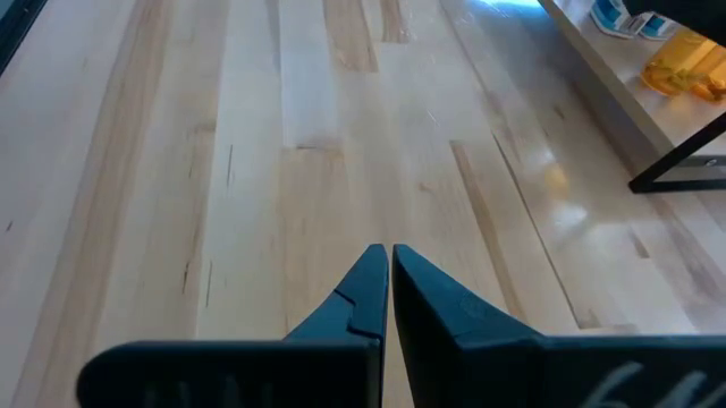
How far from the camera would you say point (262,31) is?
33.2 centimeters
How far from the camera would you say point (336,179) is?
25.3 centimeters
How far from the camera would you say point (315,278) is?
21.0 centimeters
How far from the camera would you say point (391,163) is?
27.0 centimeters
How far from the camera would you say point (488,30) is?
41.0 centimeters
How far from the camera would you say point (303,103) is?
28.9 centimeters
